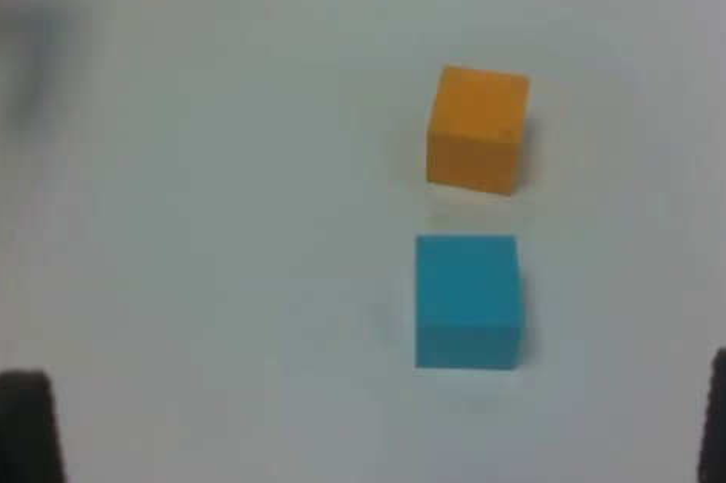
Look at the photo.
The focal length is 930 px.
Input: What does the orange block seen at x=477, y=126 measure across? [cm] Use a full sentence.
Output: The orange block seen at x=477, y=126 measures 4.2 cm across.
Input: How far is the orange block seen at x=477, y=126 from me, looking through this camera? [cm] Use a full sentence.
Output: In camera coordinates, the orange block seen at x=477, y=126 has a depth of 41.3 cm.
